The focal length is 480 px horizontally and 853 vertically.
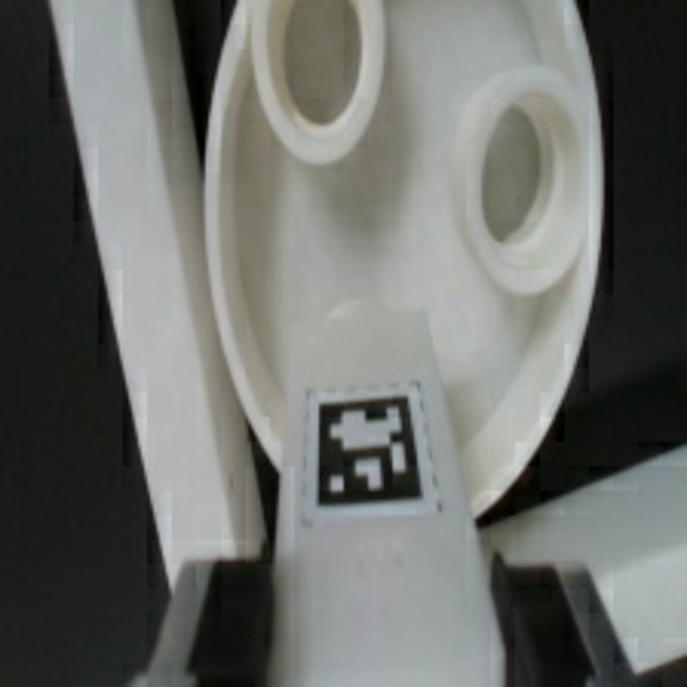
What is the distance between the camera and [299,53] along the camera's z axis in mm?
145

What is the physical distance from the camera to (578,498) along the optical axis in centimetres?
16.3

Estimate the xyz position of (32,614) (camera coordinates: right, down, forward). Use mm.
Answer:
(-113, 56, 173)

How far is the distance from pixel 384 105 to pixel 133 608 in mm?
131

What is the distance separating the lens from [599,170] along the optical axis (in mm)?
138

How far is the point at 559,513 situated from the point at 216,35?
0.139m

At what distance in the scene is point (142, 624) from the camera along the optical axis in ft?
0.571

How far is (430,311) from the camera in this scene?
15.5 cm

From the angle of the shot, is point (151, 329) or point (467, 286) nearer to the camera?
point (151, 329)

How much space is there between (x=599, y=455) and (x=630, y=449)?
0.010 metres

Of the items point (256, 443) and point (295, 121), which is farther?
point (256, 443)

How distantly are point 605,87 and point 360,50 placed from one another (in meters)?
0.076

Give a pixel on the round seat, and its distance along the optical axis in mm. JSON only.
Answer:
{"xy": [384, 277], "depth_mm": 153}

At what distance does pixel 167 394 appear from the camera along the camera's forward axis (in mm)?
134

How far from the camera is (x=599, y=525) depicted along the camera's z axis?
152 mm

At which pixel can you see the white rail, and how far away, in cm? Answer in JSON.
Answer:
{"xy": [139, 308], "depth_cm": 13.0}

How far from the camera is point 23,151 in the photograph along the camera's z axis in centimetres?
15.2

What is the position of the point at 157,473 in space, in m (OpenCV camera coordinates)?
(-0.054, 0.022, 0.137)

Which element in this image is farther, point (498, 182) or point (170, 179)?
point (498, 182)

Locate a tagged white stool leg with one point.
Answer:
(369, 461)
